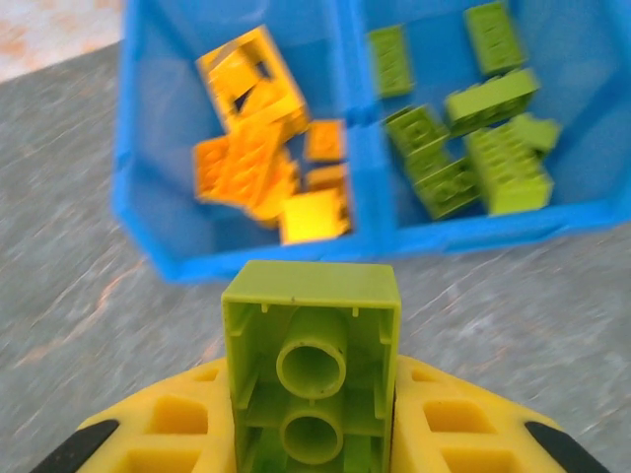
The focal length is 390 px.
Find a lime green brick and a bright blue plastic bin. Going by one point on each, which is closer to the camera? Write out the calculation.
Lime green brick: pixel (489, 102), depth: about 28.4 cm
Bright blue plastic bin: pixel (577, 39), depth: about 24.0 cm
Comparison: 24.0 < 28.4
Closer to the camera: bright blue plastic bin
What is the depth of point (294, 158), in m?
0.334
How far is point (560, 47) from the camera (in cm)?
25.9
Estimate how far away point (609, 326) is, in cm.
26.4
